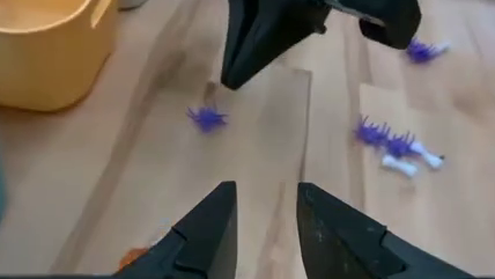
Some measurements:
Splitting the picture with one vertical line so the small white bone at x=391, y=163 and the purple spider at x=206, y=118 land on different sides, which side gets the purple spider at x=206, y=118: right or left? left
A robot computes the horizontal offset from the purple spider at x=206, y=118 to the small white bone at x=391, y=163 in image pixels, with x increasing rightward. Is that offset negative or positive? positive
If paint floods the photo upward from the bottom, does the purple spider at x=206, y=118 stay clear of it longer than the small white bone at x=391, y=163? yes
